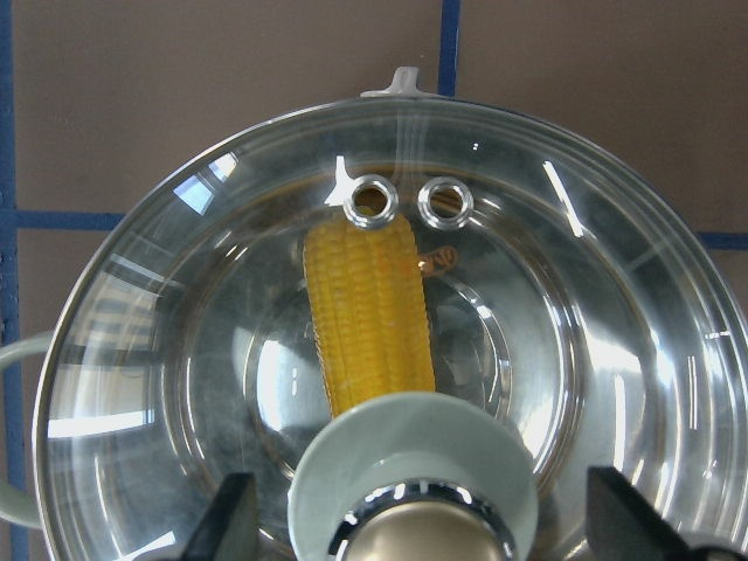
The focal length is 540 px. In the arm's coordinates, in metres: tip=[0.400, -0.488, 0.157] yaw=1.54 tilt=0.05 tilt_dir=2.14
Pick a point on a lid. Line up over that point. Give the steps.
Lid: pixel (157, 327)
Where the gripper would land: (417, 480)
Gap right in the picture: about -0.092 m
Gap up in the picture: about 0.040 m
Picture right, in the arm's axes = (cos(yaw), sin(yaw)) = (cos(1.54), sin(1.54)) = (0.031, 1.000)
Picture up, in the arm's axes = (-sin(yaw), cos(yaw)) = (-1.000, 0.031)
Move = gap right * picture right + gap up * picture up = -0.092 * (0.031, 1.000) + 0.040 * (-1.000, 0.031) = (-0.043, -0.091) m
Goal = tip + move = (0.400, -0.488) + (-0.043, -0.091) = (0.357, -0.579) m
Length of the move = sqrt((-0.043)^2 + (-0.091)^2) = 0.101 m
Lined up before the move (within 0.02 m)? 0.101 >= 0.02, so no
